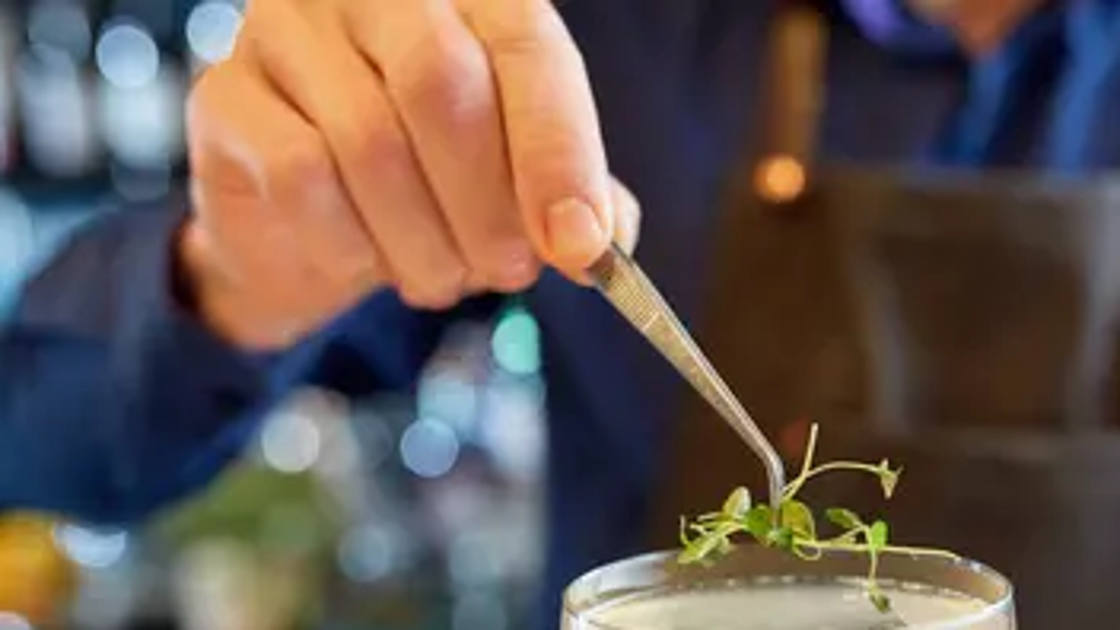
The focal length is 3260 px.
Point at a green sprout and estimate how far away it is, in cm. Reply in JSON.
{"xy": [800, 523], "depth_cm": 69.2}
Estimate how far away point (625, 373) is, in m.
0.989
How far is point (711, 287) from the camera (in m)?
0.987
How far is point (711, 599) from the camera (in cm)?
70.9
